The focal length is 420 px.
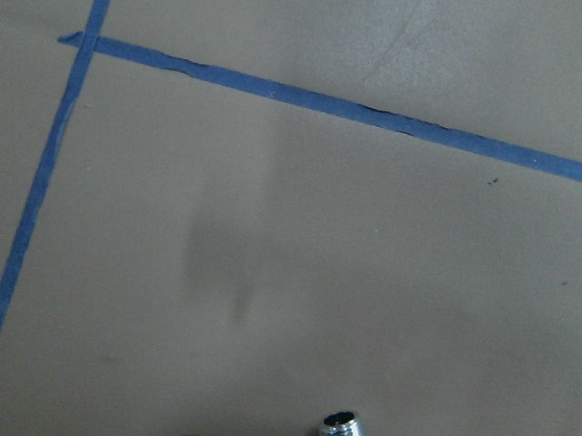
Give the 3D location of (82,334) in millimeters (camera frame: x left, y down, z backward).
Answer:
(118, 66, -235)

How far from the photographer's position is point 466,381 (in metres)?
0.221

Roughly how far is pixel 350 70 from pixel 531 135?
10.4cm

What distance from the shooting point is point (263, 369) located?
0.747 feet

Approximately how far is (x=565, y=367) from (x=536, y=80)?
0.154m

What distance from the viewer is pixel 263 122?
0.776 ft

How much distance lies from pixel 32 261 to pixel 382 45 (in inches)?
9.18

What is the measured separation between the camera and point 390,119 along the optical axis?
23.2 centimetres

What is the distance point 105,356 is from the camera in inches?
9.21

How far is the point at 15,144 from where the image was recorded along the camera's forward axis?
0.245 metres

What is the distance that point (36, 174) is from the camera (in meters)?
0.243

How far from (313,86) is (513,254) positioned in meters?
0.142

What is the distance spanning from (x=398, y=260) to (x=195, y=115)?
139mm

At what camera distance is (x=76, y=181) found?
0.241m

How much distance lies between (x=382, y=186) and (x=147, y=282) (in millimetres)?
141

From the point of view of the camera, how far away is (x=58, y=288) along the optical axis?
23.8 cm

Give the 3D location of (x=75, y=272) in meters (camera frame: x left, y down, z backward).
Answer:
(0.123, 0.032, -0.238)

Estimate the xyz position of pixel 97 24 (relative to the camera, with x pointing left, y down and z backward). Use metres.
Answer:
(0.114, -0.113, -0.246)
